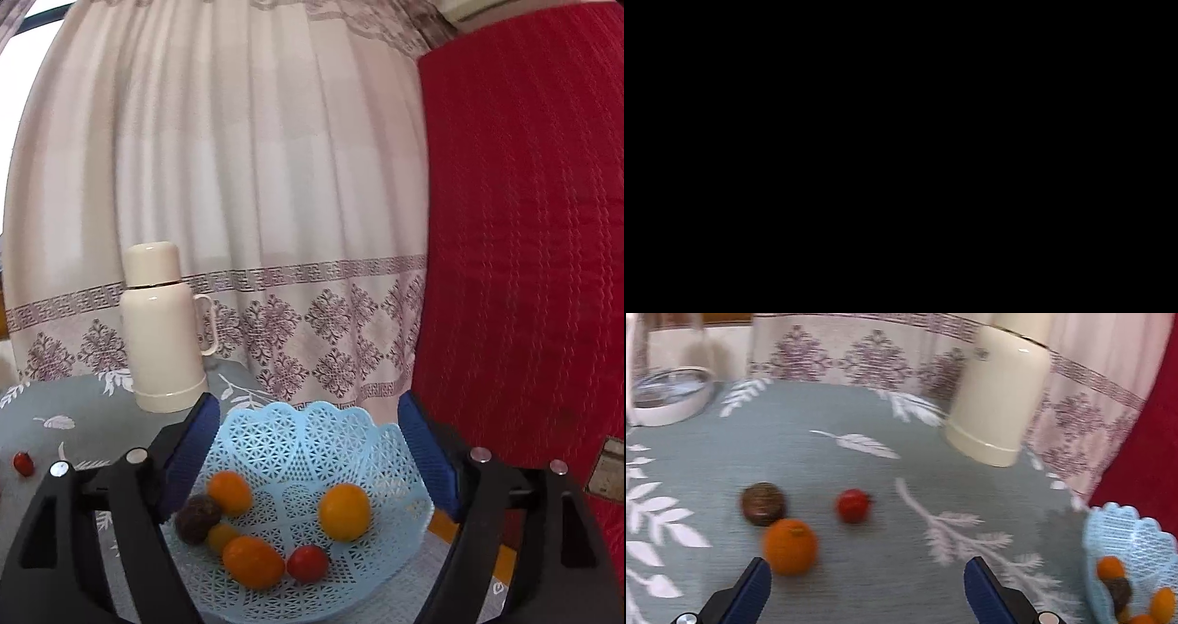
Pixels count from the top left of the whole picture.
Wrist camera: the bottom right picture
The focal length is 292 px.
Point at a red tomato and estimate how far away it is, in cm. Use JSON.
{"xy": [852, 505], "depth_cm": 24.0}
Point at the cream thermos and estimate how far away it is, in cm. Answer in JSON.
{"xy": [1003, 378], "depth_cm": 32.6}
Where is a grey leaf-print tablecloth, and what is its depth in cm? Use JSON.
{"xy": [869, 459], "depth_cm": 32.9}
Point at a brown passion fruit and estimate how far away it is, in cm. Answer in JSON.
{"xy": [763, 502], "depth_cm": 22.2}
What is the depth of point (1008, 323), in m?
0.299
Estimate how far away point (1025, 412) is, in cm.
35.0
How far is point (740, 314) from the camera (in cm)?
46.6
